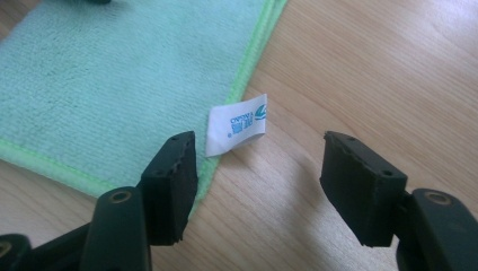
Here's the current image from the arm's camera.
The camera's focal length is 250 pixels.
### How far back from the lens is the white care tag seen at <236, 125>? Report lengths in mm.
101 millimetres

### Report the depth value at the towel seen at <120, 69>. Report lengths in mm.
117 millimetres

### Could you tell me whether the white care tag seen at <236, 125> would fit into a gap 50 millimetres wide? Write 1 for yes and 0 for no.
1

